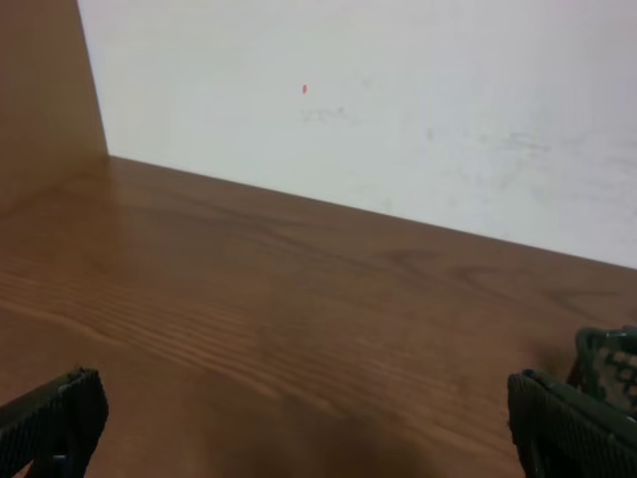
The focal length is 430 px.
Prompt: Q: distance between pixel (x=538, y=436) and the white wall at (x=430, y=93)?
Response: 52.3 cm

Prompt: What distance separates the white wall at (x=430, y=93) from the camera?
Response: 55.0 cm

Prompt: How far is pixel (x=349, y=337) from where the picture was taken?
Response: 45.0 cm

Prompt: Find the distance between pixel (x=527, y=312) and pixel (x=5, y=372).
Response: 54.1 cm

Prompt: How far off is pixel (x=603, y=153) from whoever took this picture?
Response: 53.0 cm

